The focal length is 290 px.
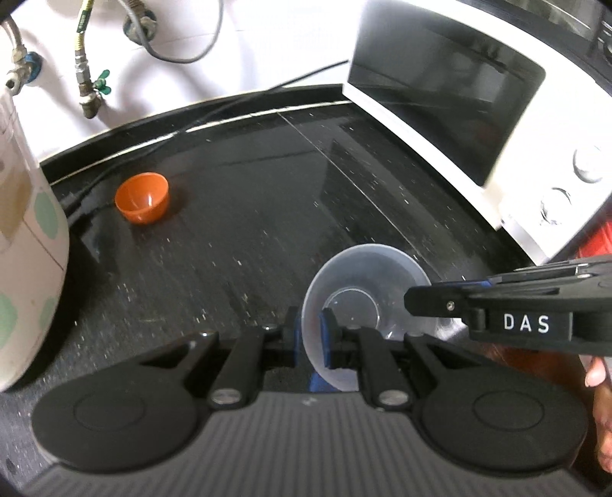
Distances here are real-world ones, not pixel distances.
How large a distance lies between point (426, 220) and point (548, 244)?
0.180m

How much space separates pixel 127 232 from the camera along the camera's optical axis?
0.278 m

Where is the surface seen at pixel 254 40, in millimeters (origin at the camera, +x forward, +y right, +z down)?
(364, -84, -322)

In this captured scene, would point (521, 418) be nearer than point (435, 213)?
Yes

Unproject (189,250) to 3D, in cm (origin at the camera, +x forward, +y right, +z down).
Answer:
(27.9, -12.2, 0.7)

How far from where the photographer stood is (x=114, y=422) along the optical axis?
1.65 inches

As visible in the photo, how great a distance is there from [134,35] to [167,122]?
173mm

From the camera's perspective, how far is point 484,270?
0.327 m

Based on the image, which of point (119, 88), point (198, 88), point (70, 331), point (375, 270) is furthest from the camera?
point (198, 88)

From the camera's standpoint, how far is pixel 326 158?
0.409 m

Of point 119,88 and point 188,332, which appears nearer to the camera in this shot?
point 188,332

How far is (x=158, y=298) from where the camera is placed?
0.241 m

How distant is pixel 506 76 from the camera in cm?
23.1

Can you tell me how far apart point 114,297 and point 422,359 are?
27.4 cm

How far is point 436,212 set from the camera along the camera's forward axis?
0.378 m

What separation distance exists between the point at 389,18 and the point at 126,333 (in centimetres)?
53.4

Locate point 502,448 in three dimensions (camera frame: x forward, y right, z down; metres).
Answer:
(0.035, 0.038, 0.039)

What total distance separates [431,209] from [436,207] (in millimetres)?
12

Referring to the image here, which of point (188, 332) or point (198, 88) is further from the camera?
point (198, 88)

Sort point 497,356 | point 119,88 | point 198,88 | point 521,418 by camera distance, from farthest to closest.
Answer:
1. point 198,88
2. point 119,88
3. point 497,356
4. point 521,418

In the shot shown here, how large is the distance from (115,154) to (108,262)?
208 mm

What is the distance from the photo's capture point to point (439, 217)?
0.372 meters

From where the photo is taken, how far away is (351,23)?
0.416m
